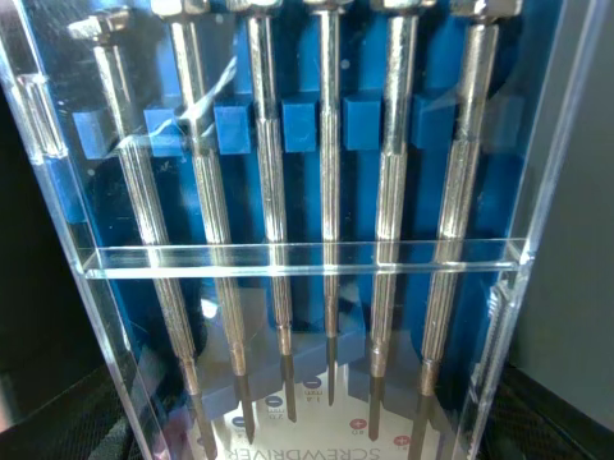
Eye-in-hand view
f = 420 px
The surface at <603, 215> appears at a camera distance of 17.2 cm.
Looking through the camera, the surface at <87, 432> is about 6.5 cm away.
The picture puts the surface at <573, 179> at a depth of 16.2 cm.
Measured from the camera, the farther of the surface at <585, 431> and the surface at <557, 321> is the surface at <557, 321>.
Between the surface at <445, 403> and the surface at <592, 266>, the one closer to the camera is the surface at <445, 403>.
